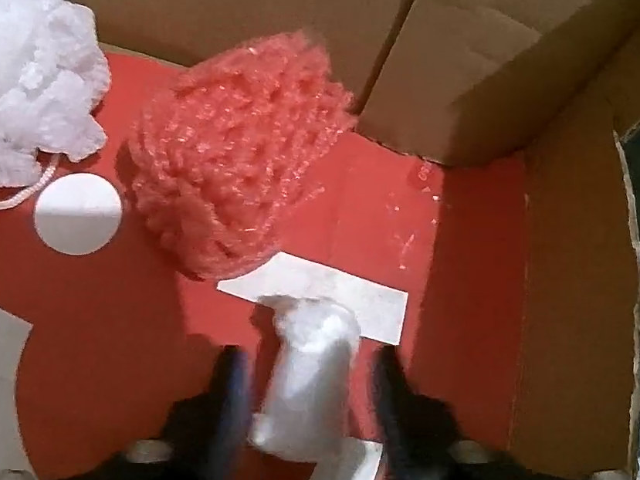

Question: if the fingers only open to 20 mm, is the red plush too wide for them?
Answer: Yep.

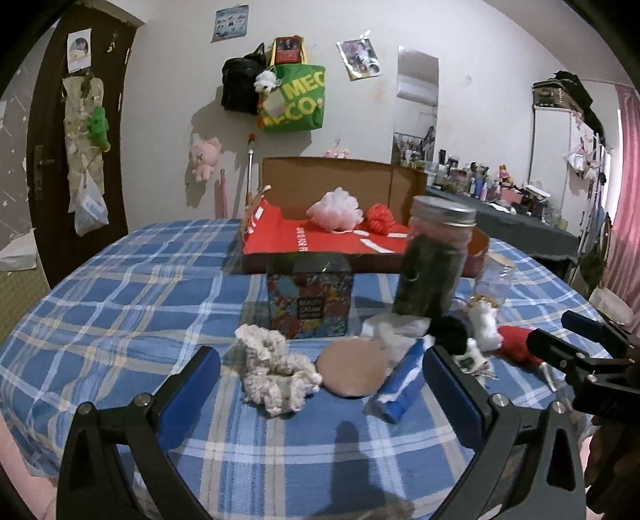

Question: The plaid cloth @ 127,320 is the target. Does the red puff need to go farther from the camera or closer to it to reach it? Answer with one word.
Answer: Closer.

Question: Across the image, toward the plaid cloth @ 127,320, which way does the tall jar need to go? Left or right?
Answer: Left.

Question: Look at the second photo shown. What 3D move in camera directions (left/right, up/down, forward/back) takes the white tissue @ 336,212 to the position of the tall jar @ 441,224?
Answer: Right: 62 mm, down: 77 mm, back: 262 mm.

